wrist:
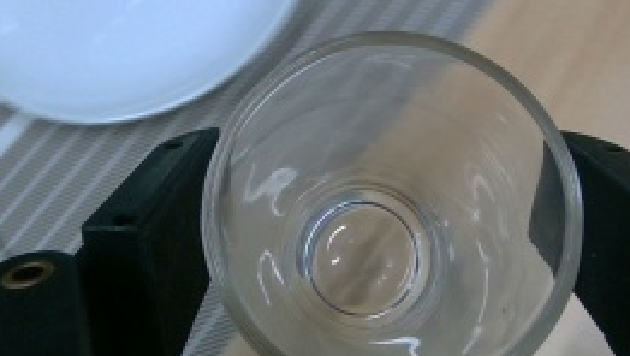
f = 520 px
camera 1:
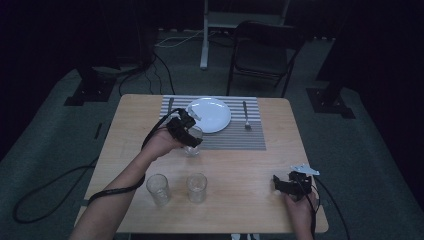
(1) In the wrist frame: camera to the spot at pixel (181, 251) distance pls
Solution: 0.086 meters
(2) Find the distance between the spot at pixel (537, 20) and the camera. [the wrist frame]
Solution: 0.250 meters
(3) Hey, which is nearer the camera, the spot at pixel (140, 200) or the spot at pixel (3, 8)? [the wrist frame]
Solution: The spot at pixel (140, 200)
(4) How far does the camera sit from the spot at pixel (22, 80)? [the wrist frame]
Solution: 0.266 meters
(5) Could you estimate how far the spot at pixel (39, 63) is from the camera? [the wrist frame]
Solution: 0.270 meters
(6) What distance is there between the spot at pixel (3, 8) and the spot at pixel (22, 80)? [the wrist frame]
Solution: 0.050 meters
